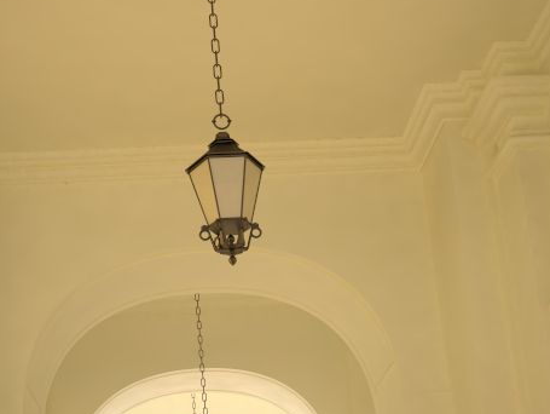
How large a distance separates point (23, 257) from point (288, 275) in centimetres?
268

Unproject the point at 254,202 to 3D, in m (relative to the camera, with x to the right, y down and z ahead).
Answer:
(-0.13, -0.02, 6.78)

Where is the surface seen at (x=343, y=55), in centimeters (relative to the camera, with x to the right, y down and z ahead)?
(59, -126, 943)

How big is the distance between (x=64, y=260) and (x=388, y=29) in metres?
3.72

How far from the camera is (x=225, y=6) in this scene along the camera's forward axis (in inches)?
340

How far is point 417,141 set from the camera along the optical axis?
34.9ft

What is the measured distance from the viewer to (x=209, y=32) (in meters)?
8.94

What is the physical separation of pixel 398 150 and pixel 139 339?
5.42 meters

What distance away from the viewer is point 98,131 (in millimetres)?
10249

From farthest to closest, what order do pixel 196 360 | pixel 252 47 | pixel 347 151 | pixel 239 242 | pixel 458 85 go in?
pixel 196 360 → pixel 347 151 → pixel 458 85 → pixel 252 47 → pixel 239 242

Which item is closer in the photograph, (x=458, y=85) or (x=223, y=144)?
(x=223, y=144)

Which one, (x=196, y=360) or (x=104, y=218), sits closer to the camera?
(x=104, y=218)

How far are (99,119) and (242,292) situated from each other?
2716 millimetres

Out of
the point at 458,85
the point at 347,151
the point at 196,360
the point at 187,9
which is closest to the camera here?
the point at 187,9

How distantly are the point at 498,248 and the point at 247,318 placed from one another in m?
6.02

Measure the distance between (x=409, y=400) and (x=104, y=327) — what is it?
235 inches

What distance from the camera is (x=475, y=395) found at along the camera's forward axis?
9219 millimetres

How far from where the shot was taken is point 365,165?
10.9 meters

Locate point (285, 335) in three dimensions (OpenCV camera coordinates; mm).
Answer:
(154, 1801, 14860)

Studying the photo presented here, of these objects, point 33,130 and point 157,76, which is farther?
point 33,130

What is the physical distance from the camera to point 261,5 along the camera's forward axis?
342 inches

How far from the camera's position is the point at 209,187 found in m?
6.67

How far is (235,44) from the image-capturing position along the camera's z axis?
9127mm
